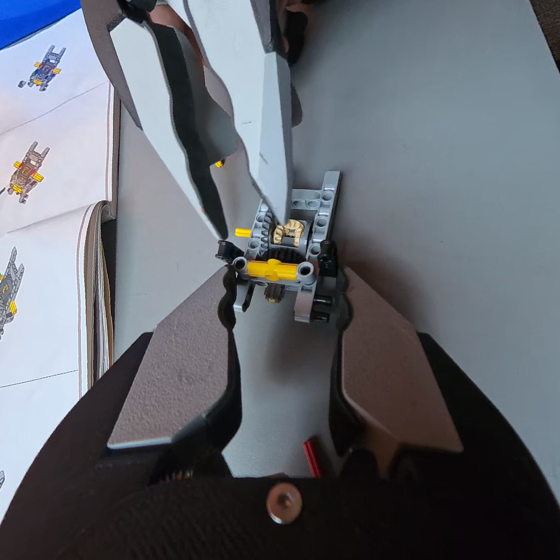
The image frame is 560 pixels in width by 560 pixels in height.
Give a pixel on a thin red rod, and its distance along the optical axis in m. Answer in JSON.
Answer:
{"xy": [312, 459], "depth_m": 0.124}

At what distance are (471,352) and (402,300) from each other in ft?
0.12

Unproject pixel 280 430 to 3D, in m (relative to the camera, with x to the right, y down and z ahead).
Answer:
(0.001, 0.073, 0.137)

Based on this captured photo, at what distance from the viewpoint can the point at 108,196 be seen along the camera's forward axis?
0.732ft

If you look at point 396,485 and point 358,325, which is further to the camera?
point 358,325

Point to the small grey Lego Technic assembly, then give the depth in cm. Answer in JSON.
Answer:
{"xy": [289, 247], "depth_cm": 14.9}

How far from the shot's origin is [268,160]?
0.421 feet

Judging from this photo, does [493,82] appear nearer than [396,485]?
No

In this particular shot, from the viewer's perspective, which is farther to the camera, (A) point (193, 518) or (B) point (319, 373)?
(B) point (319, 373)

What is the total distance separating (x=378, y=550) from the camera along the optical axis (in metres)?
0.04

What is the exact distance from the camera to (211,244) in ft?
0.61

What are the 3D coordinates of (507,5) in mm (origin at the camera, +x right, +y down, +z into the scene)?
(129, -154, 173)

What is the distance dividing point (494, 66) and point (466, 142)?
0.05 m

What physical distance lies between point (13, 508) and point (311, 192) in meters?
0.15

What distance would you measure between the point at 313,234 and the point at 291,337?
5.4 centimetres

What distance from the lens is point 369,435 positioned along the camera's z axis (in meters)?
0.06

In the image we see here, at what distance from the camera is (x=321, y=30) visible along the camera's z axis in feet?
0.70

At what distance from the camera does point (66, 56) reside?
1.015 ft

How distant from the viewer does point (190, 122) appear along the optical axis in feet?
0.50
